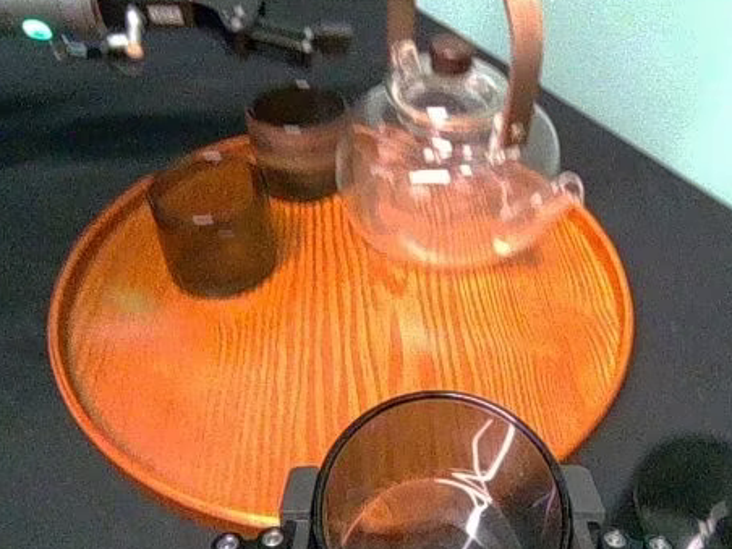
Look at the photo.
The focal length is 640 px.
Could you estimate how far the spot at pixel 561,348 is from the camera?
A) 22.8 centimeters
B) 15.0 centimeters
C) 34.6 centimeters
C
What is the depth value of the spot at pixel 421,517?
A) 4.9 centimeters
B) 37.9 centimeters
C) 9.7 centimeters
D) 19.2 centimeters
D
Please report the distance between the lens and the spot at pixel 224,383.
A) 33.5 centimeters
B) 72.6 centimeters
A
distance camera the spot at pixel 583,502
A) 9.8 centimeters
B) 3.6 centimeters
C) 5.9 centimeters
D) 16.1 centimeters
D
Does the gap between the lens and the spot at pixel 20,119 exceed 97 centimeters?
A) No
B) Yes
A
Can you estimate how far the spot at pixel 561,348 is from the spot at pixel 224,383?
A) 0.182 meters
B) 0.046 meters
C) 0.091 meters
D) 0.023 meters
A
